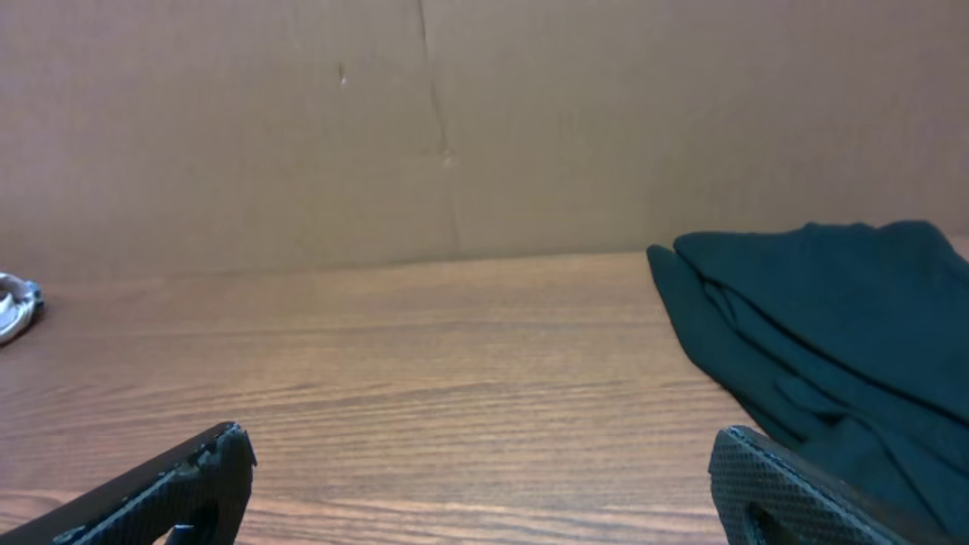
Left/right offset of the black garment at x=819, y=311 with respect to the end effector?
288 millimeters to the right

How far into the scene is the black garment at x=819, y=311, counting from the camera?
416 millimeters

